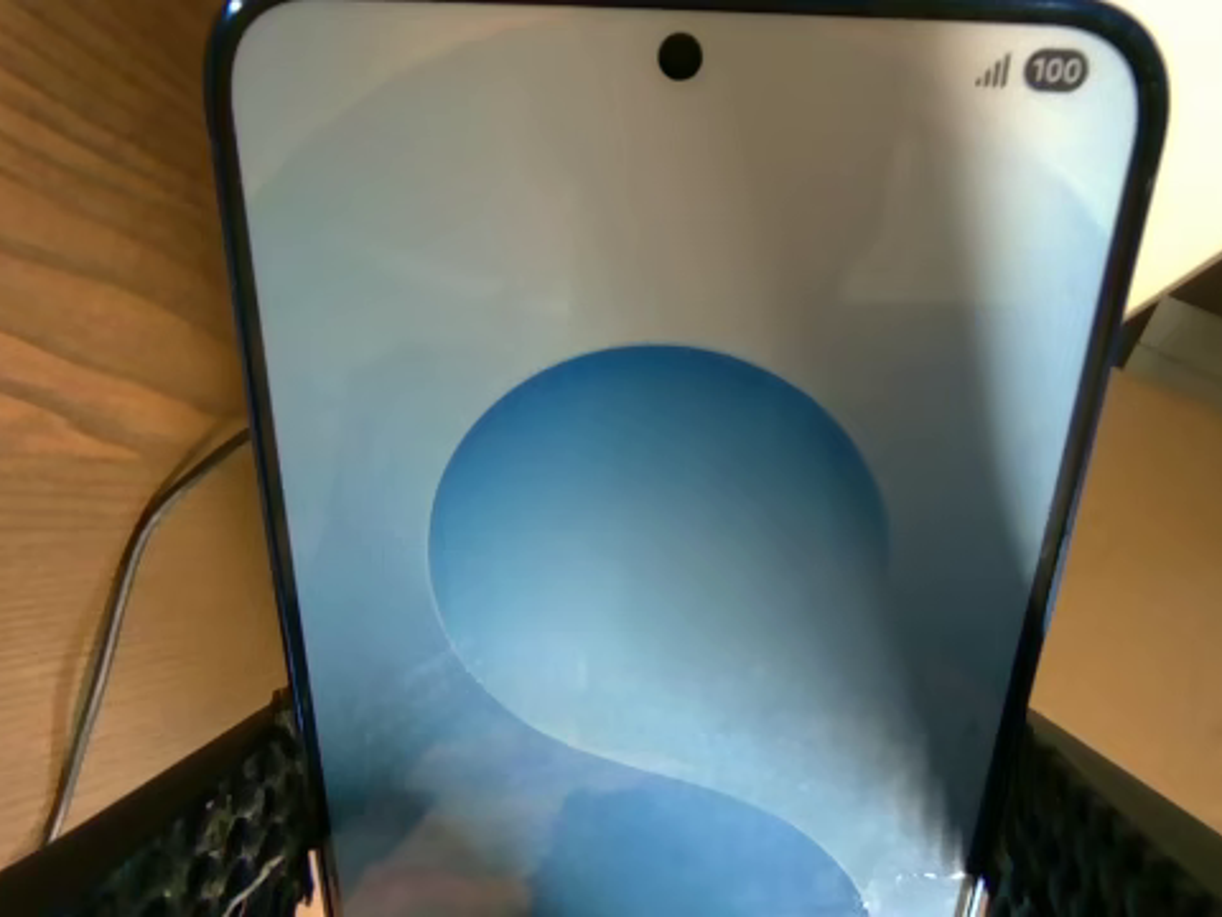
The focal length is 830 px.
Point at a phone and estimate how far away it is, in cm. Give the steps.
Location: (681, 255)
Opposite edges: (260, 458), (1083, 458)
Size in the image = 1083 - 260 = 823 px
Real size ~ 7.5 cm
Depth = focal length * real size / size in the image = 830 * 7.5 / 823 = 7.6 cm
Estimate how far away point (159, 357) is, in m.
0.260
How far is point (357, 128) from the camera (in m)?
0.066
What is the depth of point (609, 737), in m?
0.085
